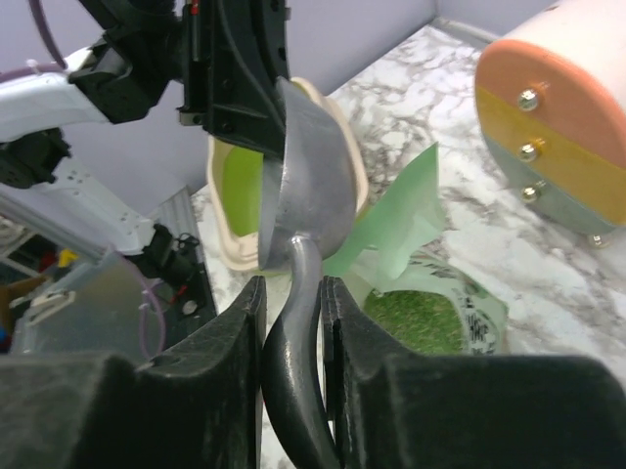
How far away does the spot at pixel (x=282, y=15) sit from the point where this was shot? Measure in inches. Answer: approximately 10.8 inches
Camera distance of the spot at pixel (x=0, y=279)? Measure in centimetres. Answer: approximately 239.1 centimetres
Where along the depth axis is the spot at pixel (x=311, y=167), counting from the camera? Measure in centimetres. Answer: approximately 16.5 centimetres
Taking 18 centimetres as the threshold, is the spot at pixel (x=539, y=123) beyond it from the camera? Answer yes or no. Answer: yes
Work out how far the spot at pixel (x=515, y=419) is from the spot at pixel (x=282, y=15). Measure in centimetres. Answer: approximately 30.1 centimetres
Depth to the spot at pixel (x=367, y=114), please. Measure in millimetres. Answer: approximately 819 millimetres
